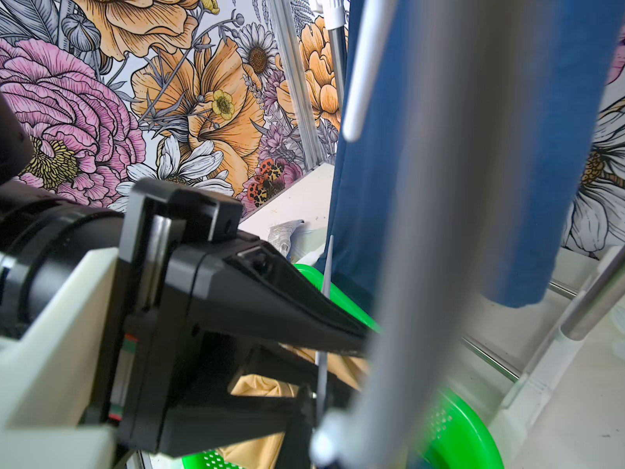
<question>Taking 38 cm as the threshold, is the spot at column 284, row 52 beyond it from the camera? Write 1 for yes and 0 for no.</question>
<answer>1</answer>
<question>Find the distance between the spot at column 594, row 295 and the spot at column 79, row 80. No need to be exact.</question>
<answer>It's about 83 cm.</answer>
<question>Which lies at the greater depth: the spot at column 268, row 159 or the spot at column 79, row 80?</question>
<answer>Looks like the spot at column 268, row 159.</answer>
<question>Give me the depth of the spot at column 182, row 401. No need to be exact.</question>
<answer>Depth: 10 cm.</answer>
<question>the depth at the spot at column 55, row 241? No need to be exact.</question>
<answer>Depth: 12 cm.</answer>
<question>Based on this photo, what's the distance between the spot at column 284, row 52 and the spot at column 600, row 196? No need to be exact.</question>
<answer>It comes to 72 cm.</answer>
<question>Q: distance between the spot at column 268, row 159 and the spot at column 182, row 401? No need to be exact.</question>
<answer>Around 77 cm.</answer>
